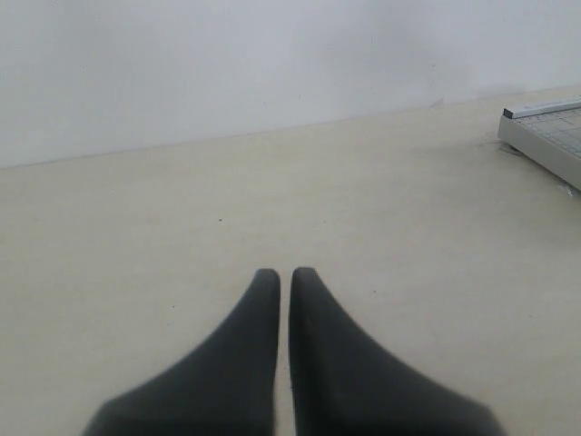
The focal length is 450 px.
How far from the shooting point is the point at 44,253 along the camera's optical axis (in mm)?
466

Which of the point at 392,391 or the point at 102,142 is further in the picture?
the point at 102,142

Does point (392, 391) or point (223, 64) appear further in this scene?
point (223, 64)

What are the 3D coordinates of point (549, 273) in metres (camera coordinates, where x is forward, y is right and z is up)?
(0.379, 0.219, -0.064)

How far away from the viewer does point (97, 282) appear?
0.419 m

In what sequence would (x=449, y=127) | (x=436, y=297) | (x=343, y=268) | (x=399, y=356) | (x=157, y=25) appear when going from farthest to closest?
1. (x=449, y=127)
2. (x=157, y=25)
3. (x=343, y=268)
4. (x=436, y=297)
5. (x=399, y=356)

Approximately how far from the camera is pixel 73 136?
25.64 inches

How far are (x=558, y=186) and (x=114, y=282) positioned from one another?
469mm

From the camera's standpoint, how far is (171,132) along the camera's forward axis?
0.672 meters

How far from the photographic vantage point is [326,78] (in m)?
0.669

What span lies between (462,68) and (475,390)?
539 mm

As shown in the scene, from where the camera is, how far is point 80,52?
59.2cm

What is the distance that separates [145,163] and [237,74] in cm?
18.1

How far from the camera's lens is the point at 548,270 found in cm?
38.2

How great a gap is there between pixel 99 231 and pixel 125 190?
0.088 m

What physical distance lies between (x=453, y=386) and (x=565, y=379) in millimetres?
72

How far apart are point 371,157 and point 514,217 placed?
0.196 meters

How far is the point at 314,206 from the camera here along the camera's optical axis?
499mm

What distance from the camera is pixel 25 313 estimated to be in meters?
0.391

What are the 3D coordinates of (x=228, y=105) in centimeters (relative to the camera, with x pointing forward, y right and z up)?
(66.5, -9.0, 13.7)

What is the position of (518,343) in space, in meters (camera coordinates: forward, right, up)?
(0.322, 0.164, -0.104)

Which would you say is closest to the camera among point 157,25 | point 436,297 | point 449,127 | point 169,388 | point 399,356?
point 169,388

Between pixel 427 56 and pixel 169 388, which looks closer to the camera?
pixel 169 388
